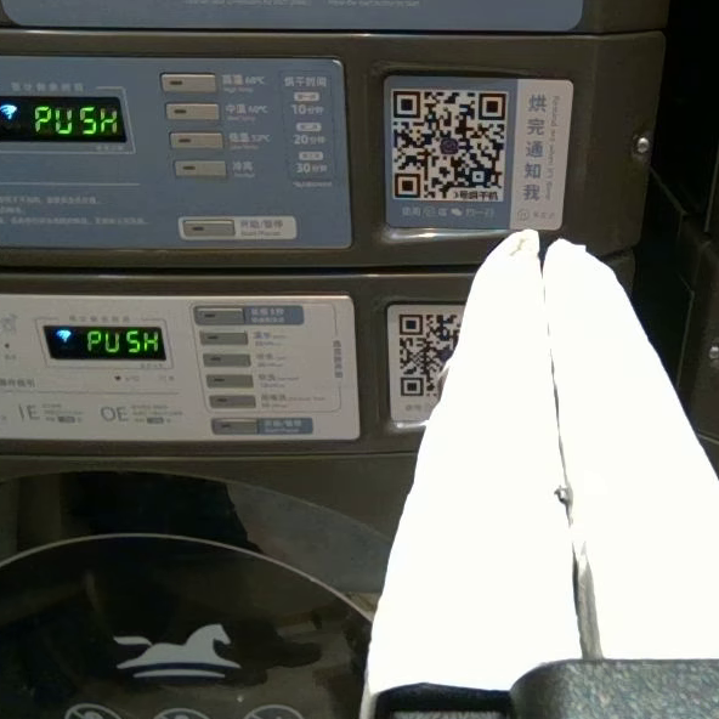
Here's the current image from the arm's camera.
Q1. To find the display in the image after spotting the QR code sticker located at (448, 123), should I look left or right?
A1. left

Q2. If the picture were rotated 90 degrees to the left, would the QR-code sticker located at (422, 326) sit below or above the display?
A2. above

